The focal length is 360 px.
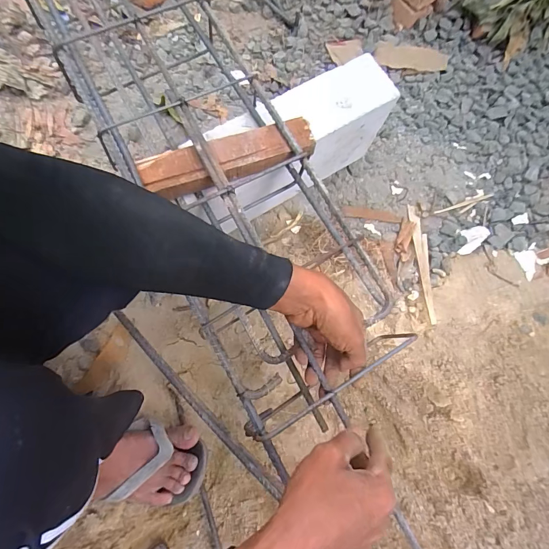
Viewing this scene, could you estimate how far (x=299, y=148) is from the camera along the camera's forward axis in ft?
1.642

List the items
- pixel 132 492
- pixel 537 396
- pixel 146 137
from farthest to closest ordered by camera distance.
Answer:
pixel 146 137 > pixel 537 396 > pixel 132 492

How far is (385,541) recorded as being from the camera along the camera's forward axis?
19.91 inches

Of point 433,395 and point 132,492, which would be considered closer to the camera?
point 132,492

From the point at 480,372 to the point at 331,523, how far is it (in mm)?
487

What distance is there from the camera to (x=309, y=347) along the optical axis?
1.409ft

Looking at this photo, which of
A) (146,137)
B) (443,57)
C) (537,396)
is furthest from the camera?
(443,57)

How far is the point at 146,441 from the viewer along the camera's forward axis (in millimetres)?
540

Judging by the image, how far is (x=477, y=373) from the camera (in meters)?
0.632

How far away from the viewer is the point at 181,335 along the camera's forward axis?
25.44 inches

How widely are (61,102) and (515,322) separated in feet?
3.374

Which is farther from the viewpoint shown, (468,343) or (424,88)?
(424,88)

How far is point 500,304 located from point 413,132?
0.407 metres

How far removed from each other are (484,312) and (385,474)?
479 mm

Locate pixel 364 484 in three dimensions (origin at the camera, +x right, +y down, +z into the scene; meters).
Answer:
(0.074, 0.172, 0.292)

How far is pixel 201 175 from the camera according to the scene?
0.487m

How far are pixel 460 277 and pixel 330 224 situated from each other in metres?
0.333

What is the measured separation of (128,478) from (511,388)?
64.2 cm

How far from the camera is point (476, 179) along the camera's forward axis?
0.753 meters

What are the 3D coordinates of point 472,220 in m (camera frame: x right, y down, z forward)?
(0.405, -0.111, 0.729)

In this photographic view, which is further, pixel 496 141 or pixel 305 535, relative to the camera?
pixel 496 141

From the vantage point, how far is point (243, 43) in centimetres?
84.6

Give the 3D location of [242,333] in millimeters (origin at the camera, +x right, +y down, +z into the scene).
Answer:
(-58, 107, 645)
